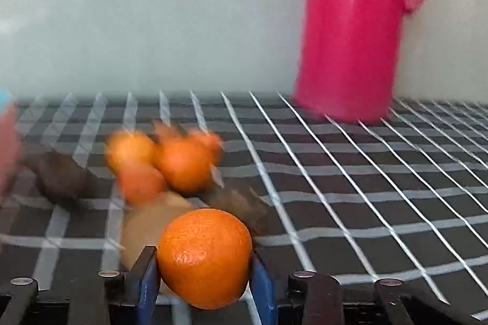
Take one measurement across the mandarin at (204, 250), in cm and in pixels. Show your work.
Physical size ≈ 3.4 cm
Opposite edges: (196, 307), (211, 208)
Size in pixels = √((211 - 196)² + (307 - 208)²) = 100 px
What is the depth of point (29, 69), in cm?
50.0
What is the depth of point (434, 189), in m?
0.318
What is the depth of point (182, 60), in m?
0.525
